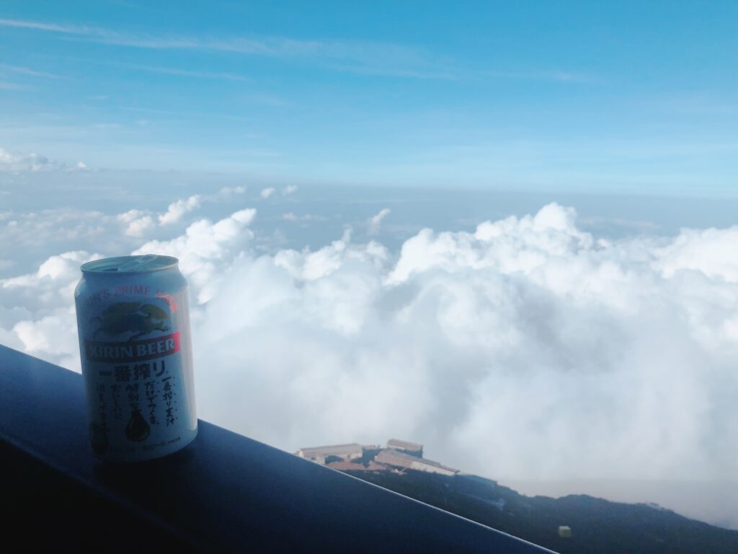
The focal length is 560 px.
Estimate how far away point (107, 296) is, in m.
0.31
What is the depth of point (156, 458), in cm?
33.3
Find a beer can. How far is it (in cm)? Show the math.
Location: (136, 357)
Edge pixels: (129, 256), (144, 459)
Apparent size = √((144 − 129)² + (459 − 256)²) = 204 px
Real size ≈ 11.6 cm
Depth = focal length × real size / apparent size = 560 × 11.6 / 204 = 31.8 cm
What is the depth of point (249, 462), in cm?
33.9
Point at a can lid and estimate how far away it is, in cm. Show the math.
Location: (130, 265)
Edge pixels: (81, 267), (179, 260)
Apparent size = √((179 − 81)² + (267 − 260)²) = 98 px
Real size ≈ 5.9 cm
Depth = focal length × real size / apparent size = 560 × 5.9 / 98 = 33.7 cm
